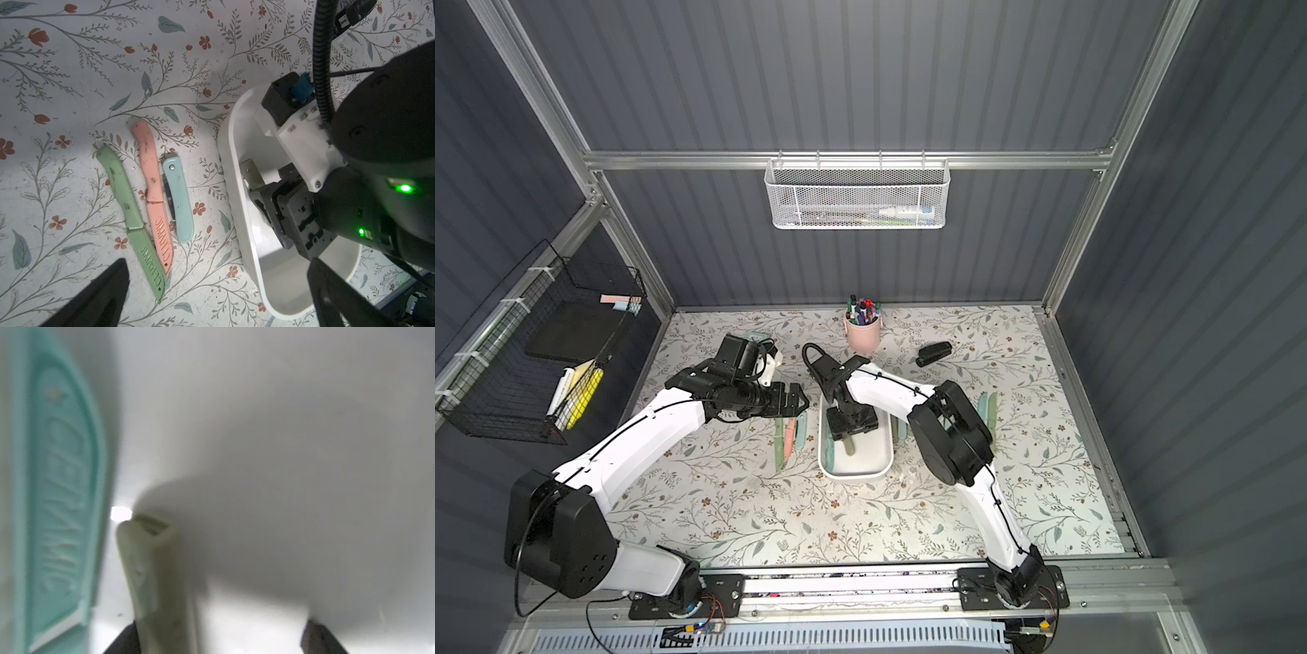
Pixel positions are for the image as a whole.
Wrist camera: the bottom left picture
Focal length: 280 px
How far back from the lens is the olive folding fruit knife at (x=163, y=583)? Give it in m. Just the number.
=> 0.08
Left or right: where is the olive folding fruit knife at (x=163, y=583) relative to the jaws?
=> left
